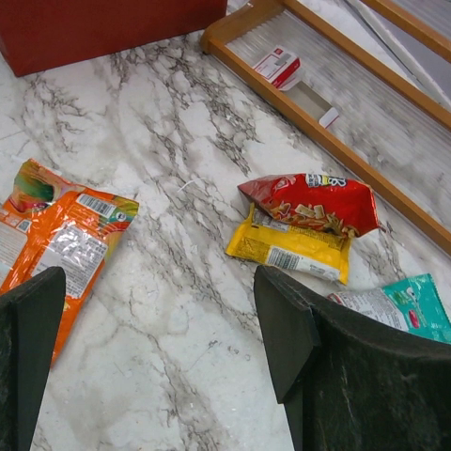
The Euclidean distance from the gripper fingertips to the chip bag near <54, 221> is 23 cm.
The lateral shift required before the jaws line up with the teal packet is 24 cm to the right.
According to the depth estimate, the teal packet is 37 cm from the camera.
